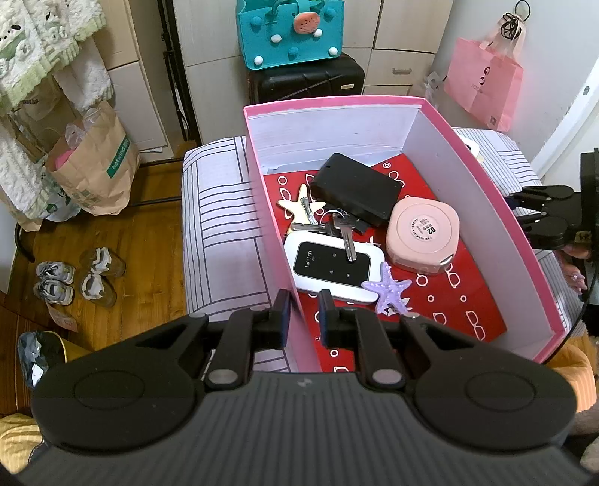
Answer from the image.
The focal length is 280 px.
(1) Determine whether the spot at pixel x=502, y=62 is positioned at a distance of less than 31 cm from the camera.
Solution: No.
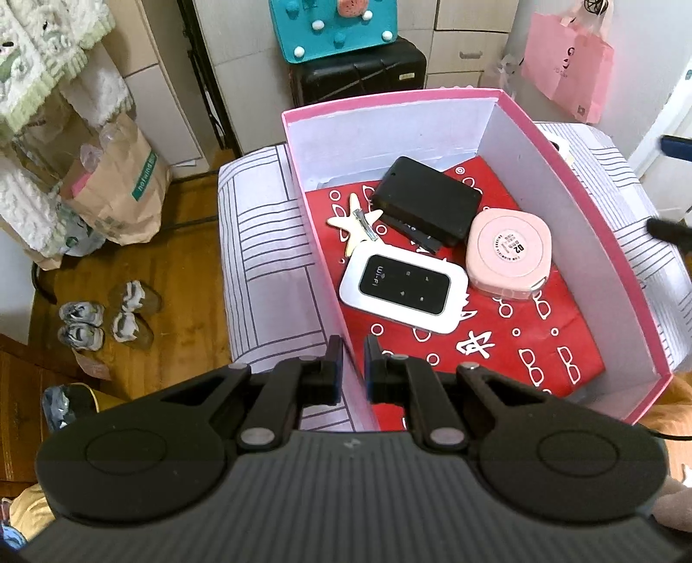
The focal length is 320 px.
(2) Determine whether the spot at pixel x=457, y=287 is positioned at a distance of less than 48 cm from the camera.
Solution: Yes.
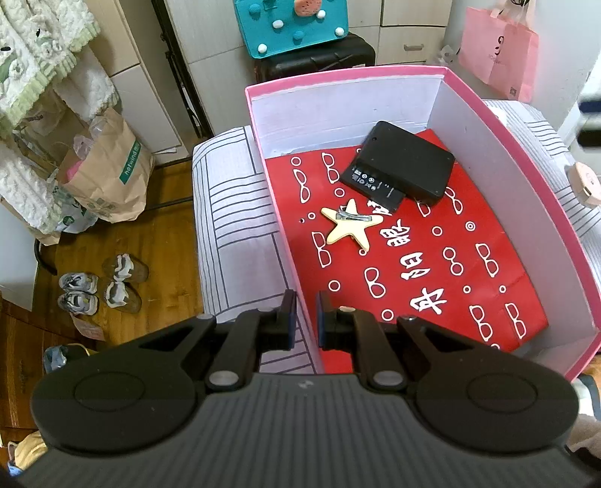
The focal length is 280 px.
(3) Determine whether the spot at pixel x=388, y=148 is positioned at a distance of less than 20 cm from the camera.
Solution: No.
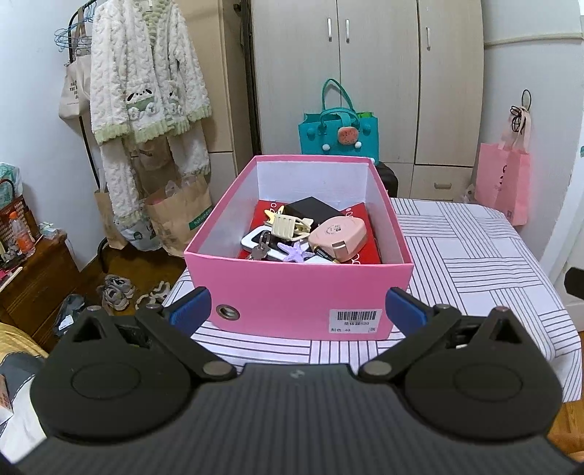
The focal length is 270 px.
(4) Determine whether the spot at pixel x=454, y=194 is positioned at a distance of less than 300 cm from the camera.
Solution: Yes.
